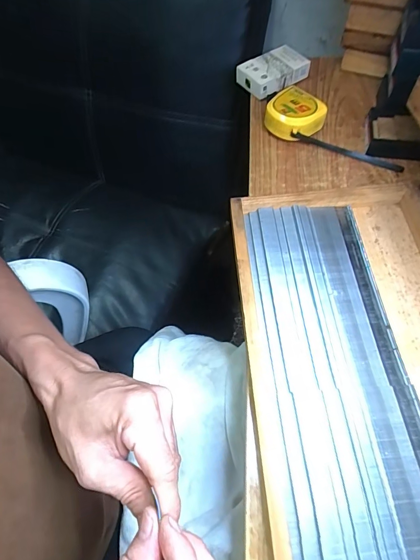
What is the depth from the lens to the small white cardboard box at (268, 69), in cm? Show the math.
Edges: (241, 86), (303, 55)
Physical span across the view ≈ 9.7 cm
Apparent span = √((303 - 241)² + (86 - 55)²) = 69 px
Focal length ≈ 340 px
Depth = focal length · physical span / apparent span = 340 · 9.7 / 69 = 47.8 cm
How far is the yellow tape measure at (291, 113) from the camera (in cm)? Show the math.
Edges: (265, 112), (327, 112)
Physical span across the view ≈ 7.8 cm
Apparent span = 327 - 265 = 62 px
Depth = focal length · physical span / apparent span = 340 · 7.8 / 62 = 42.8 cm
